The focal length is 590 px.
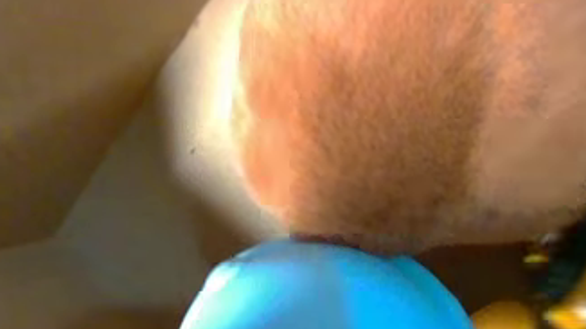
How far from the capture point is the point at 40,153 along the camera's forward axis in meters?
0.143

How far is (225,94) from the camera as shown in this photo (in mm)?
170

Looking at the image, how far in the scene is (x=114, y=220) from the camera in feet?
0.593

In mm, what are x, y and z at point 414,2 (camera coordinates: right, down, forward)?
(17, -23, 84)

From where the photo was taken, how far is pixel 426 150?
0.090m

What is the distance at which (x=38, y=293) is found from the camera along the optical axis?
159 mm

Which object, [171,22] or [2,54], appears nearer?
[2,54]

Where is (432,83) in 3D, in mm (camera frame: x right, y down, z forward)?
(21, -12, 87)

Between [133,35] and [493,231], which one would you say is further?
[133,35]

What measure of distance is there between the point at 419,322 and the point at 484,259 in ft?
0.223

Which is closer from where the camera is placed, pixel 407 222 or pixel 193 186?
pixel 407 222

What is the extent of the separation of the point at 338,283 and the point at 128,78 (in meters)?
0.095

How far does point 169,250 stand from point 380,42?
0.372ft

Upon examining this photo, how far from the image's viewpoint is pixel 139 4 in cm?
13.8

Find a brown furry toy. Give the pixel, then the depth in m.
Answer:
(443,69), 0.086 m

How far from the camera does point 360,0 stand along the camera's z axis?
0.085 meters

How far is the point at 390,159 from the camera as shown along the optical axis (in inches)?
3.57
